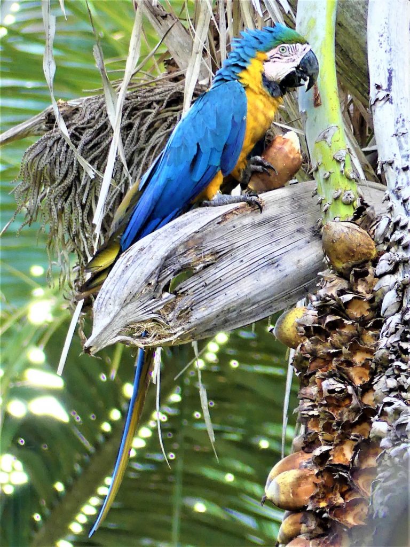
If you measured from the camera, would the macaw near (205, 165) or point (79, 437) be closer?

the macaw near (205, 165)

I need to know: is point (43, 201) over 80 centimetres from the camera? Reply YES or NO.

YES

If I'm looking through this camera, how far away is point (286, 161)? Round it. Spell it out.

one hundred twenty-two centimetres

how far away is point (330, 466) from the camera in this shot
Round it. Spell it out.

ninety-three centimetres

